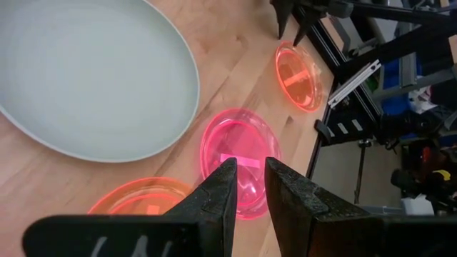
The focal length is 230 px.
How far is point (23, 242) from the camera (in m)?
0.04
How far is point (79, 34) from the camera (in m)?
0.24
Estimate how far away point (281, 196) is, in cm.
8.0
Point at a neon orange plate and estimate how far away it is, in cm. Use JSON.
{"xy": [297, 71], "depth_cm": 49.9}
